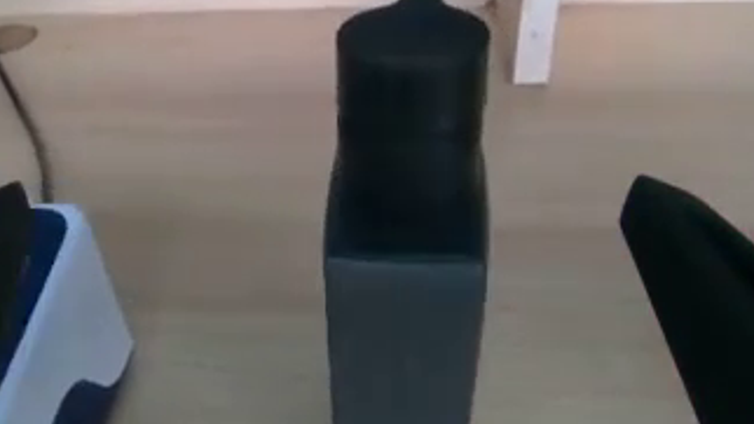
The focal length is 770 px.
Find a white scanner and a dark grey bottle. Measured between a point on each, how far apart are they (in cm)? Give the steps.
White scanner: at (38, 406), depth ≈ 19.5 cm
Dark grey bottle: at (408, 308), depth ≈ 15.6 cm
Difference across the image ≈ 9.3 cm
Depth difference = 19.5 - 15.6 = 3.9 cm
Straight-line distance = sqrt(difference across the image^2 + depth difference^2) = sqrt(9.3^2 + 3.9^2) = 10.1 cm
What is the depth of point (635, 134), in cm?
33.0
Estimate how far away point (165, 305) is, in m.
0.288
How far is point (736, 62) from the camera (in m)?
0.362
